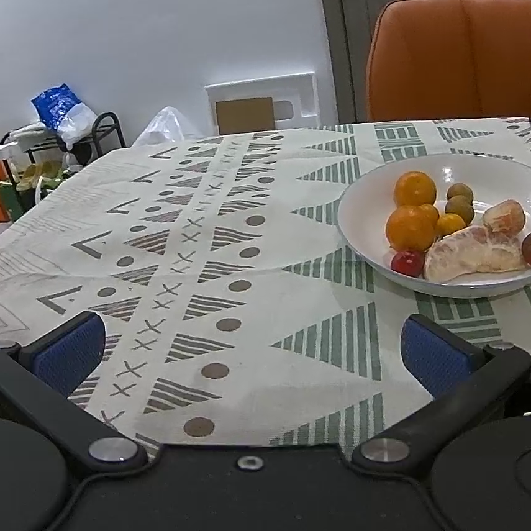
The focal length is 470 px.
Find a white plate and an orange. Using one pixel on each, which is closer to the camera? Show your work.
White plate: pixel (494, 180), depth: about 39.5 cm
Orange: pixel (408, 228), depth: about 34.2 cm
Comparison: 34.2 < 39.5
Answer: orange
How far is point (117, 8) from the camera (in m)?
1.84
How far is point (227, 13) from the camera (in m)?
1.76
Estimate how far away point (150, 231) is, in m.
0.47
